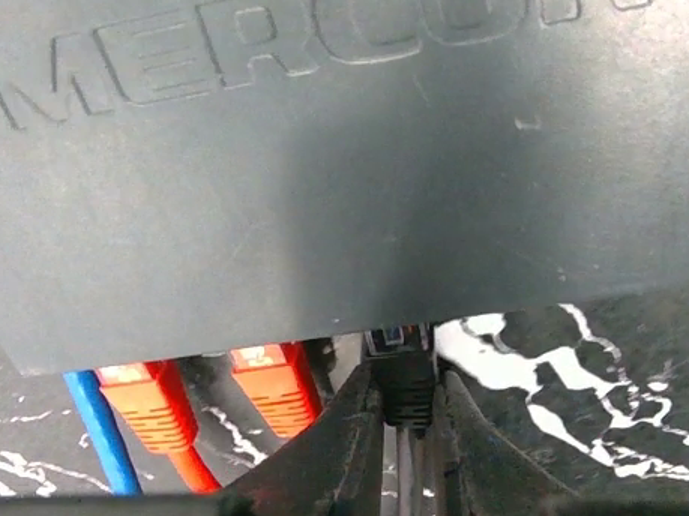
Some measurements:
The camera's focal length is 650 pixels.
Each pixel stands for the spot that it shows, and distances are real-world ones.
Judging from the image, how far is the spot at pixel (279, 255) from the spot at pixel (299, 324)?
1.4 cm
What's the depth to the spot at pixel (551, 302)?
10.9 cm
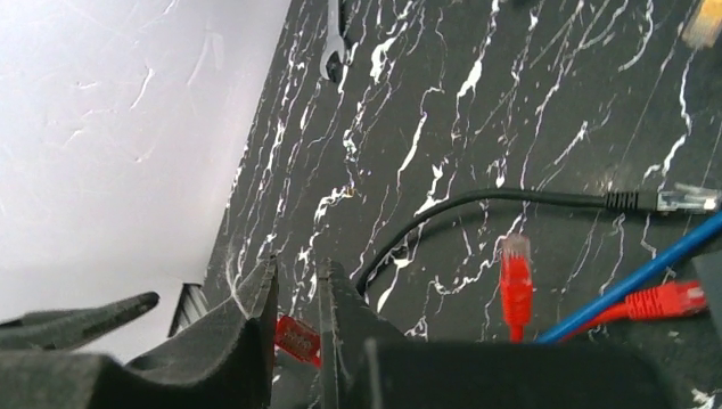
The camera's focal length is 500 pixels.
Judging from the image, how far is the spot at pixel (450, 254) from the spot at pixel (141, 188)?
49.1 cm
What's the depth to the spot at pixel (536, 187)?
29.5 cm
